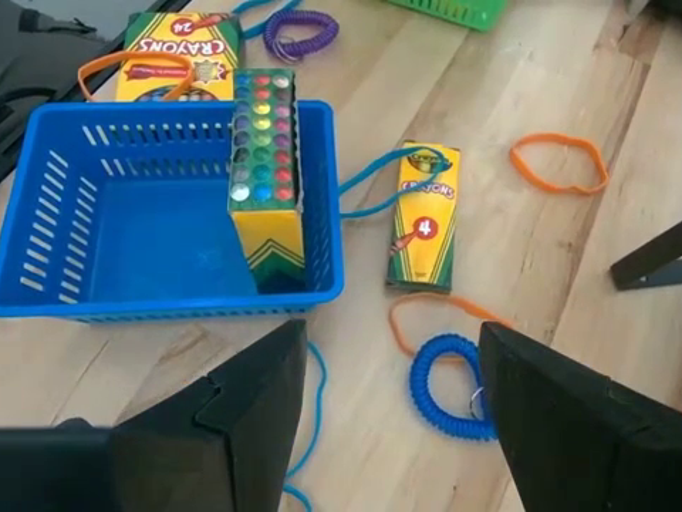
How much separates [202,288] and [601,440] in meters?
0.23

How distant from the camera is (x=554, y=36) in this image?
0.36m

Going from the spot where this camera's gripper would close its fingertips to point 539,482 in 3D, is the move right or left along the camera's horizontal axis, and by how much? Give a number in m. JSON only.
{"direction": "right", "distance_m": 0.020}

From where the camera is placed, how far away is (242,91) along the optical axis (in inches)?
7.70

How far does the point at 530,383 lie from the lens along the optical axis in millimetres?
80

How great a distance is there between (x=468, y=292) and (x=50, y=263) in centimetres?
22.4

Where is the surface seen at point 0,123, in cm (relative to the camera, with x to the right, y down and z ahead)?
(-20.4, -8.0, 28.2)

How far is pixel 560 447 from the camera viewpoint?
7.1cm

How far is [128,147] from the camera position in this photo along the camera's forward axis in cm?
26.5

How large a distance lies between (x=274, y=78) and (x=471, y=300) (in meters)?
0.16

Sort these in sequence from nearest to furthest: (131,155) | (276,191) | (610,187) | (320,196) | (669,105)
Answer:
(276,191) < (320,196) < (131,155) < (610,187) < (669,105)

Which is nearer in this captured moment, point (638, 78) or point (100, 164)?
point (100, 164)

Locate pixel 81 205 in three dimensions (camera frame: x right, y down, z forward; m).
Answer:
(-0.146, -0.028, 0.264)

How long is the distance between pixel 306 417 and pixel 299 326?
154 millimetres

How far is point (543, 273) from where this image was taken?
0.28 metres

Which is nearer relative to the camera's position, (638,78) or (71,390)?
(71,390)

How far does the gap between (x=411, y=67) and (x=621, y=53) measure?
0.570ft

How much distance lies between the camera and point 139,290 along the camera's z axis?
26.2 centimetres

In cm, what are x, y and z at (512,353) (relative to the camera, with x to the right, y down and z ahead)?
(3.3, 1.9, 8.7)

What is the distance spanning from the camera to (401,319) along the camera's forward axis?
262mm

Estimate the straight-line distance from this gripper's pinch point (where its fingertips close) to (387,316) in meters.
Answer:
0.15

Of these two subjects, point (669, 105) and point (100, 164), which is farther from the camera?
point (669, 105)

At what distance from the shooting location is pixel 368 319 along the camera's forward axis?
0.26 metres

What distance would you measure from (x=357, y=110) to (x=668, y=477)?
0.984ft

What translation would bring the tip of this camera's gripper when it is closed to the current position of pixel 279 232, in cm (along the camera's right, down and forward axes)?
(-4.0, -2.9, 8.1)

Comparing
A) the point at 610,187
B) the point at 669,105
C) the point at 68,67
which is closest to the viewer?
the point at 610,187

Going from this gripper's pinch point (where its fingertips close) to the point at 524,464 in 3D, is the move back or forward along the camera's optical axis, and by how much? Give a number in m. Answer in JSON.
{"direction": "back", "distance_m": 0.026}
